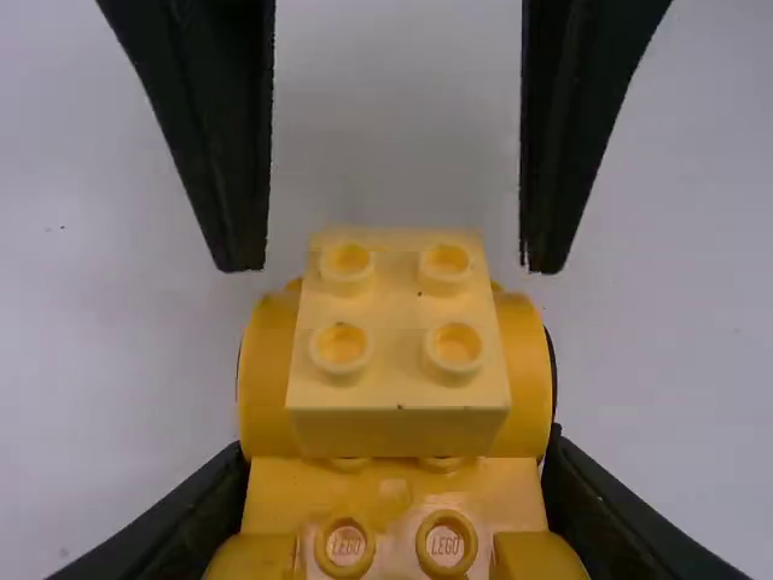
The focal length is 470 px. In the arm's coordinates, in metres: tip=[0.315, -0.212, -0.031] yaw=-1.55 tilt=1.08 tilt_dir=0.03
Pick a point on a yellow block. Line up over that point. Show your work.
Yellow block: pixel (399, 369)
Spot straight below the gripper: (399, 465)
Offset right in the picture: about 0.001 m
Offset up in the picture: about 0.005 m
Picture right, in the arm's axes = (cos(yaw), sin(yaw)) = (cos(-1.55), sin(-1.55)) = (0.021, -1.000)
Picture up, in the arm's axes = (-sin(yaw), cos(yaw)) = (1.000, 0.021)
Move = offset right * picture right + offset up * picture up = 0.001 * (0.021, -1.000) + 0.005 * (1.000, 0.021) = (0.005, -0.001) m
Goal = tip + move = (0.315, -0.212) + (0.005, -0.001) = (0.320, -0.213) m
Distance to move = sqrt(0.005^2 + (-0.001)^2) = 0.005 m
Lined up already (within 0.02 m)? 0.005 < 0.02, so yes
